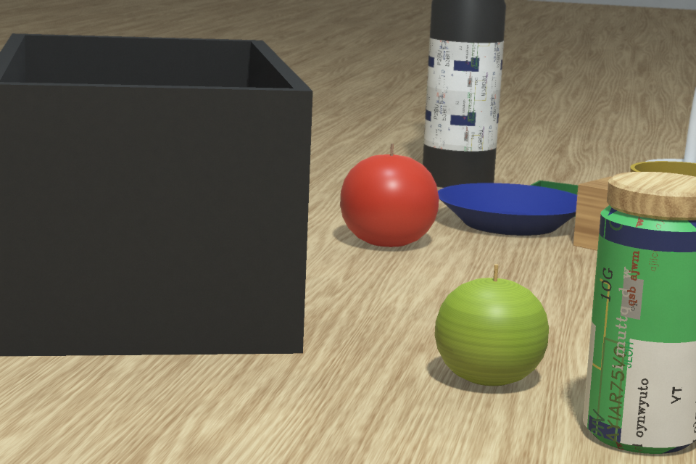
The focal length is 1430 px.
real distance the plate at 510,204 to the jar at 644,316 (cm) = 60.8
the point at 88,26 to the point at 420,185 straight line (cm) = 192.6
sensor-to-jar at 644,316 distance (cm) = 75.6
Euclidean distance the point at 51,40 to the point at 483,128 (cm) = 49.7
